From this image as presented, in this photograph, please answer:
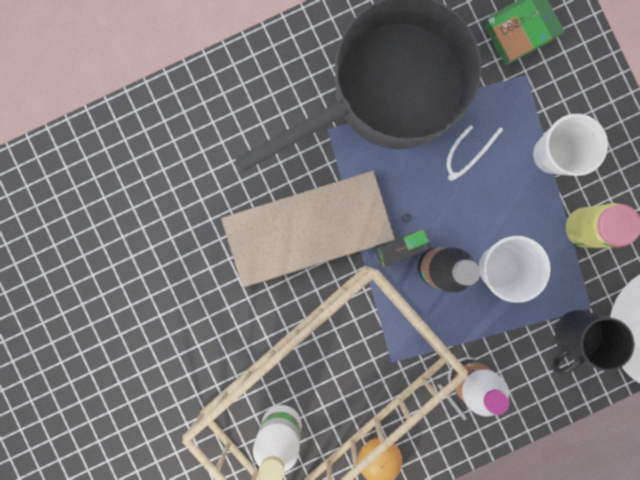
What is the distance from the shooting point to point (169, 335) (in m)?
1.12

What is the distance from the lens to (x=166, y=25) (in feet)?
5.96

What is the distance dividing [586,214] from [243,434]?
0.60 meters

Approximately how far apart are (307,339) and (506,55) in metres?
0.52

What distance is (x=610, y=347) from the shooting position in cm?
107.5

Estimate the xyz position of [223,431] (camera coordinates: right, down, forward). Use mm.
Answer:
(-146, 290, 1118)

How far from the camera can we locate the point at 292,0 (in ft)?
5.96

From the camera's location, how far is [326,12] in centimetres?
112.2

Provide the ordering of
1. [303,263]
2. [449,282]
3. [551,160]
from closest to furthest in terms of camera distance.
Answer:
[449,282], [551,160], [303,263]

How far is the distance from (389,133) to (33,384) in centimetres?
66.0

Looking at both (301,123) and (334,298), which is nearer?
(301,123)

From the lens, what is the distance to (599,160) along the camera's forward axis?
1019 millimetres

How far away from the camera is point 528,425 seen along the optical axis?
111.8 centimetres

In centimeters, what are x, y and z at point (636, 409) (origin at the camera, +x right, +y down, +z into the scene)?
(68.8, 36.9, 160.5)

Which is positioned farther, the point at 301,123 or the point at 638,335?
the point at 638,335

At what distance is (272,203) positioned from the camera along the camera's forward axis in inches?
42.75

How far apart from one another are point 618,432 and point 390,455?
0.71m
